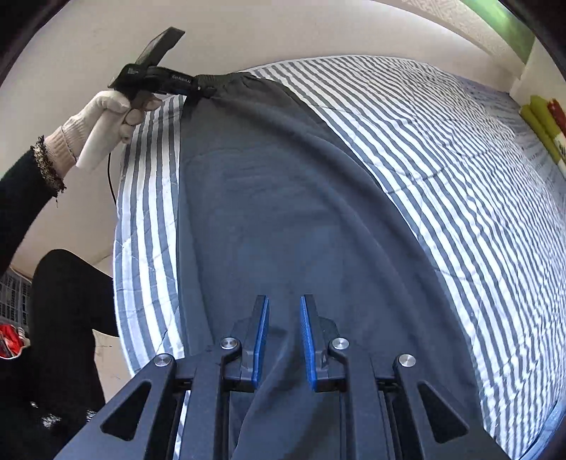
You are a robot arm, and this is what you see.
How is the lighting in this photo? Bright and fairly even
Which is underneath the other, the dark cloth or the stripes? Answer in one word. Stripes
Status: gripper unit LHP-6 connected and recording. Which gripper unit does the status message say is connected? The connected gripper unit is LHP-6.
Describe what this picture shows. A dark grey garment is spread over a blue and white striped cover, with a gloved hand using a handheld device at its far end and a black two-fingered gripper in the foreground.
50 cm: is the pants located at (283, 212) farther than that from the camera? No
